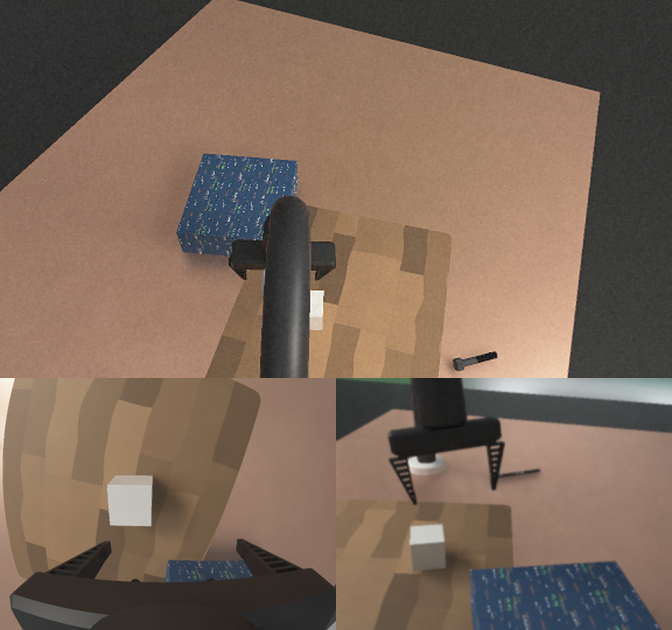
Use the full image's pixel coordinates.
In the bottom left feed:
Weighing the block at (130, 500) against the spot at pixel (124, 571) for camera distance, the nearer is the block at (130, 500).
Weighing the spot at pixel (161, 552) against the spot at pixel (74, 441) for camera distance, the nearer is the spot at pixel (74, 441).
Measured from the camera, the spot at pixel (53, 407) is 19.8 centimeters away.
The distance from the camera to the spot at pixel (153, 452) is 23.4 centimeters.
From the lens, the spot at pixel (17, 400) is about 18.3 centimeters away.
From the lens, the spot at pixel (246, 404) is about 21.5 centimeters away.
